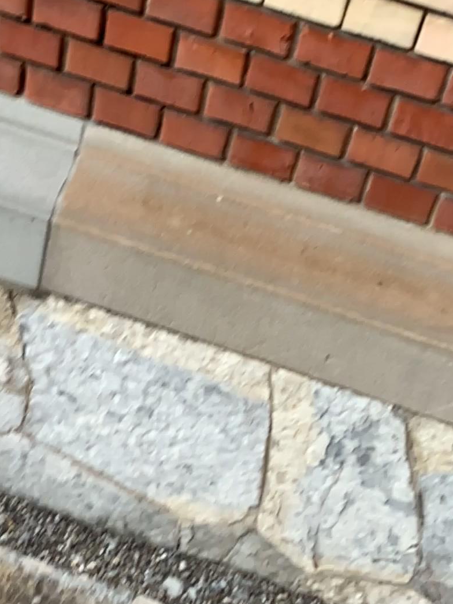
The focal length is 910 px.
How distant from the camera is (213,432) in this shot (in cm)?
178

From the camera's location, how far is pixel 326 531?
186 cm

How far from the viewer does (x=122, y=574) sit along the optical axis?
6.23 feet

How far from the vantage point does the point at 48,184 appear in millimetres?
1613

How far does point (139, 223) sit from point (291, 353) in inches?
13.9

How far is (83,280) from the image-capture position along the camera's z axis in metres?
1.65

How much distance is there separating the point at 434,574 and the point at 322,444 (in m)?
0.38

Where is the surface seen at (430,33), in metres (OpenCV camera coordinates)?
(0.31, -0.41, 1.36)

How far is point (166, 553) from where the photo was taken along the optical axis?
6.42 feet

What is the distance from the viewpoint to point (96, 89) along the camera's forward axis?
5.08 feet

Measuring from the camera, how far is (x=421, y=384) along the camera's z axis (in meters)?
1.60

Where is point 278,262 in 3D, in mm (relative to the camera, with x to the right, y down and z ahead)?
(90, -68, 1576)

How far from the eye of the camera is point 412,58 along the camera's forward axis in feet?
4.57

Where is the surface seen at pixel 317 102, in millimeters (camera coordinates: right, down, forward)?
(149, -327, 1470)
